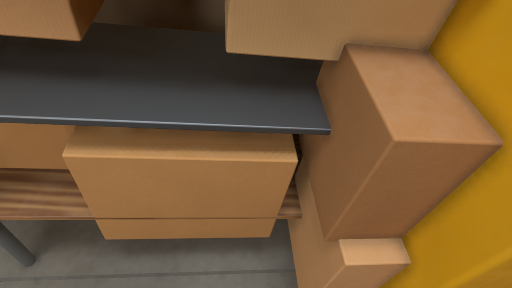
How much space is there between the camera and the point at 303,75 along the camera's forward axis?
1037 millimetres

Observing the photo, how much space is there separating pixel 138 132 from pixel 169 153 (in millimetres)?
133

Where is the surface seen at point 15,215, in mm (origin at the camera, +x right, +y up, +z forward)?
(-858, -255, 1087)

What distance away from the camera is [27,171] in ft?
3.97

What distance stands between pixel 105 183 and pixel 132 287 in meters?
0.70

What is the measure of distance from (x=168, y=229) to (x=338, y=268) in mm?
692

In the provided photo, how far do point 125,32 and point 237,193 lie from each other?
0.69 meters

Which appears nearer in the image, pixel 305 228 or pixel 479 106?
pixel 479 106

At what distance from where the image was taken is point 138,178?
970 mm

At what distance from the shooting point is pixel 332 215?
0.85 m

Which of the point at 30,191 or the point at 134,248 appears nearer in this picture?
the point at 30,191

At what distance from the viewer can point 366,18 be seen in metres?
0.76

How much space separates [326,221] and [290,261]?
2.665ft

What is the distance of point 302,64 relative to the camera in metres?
1.08

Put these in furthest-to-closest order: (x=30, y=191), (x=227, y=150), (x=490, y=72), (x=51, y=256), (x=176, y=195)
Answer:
(x=51, y=256) → (x=30, y=191) → (x=176, y=195) → (x=227, y=150) → (x=490, y=72)

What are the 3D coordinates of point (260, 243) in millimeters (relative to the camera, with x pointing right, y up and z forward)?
(24, -536, 1643)

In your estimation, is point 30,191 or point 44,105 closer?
point 44,105

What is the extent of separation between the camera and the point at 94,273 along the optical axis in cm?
143.3

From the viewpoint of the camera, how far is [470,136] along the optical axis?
23.95 inches

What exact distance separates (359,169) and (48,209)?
3.604 feet

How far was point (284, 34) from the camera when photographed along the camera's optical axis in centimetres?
77.0

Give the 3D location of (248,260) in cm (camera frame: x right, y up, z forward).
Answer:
(-3.9, -60.1, 157.2)

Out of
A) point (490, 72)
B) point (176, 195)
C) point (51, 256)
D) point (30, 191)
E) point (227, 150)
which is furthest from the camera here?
point (51, 256)
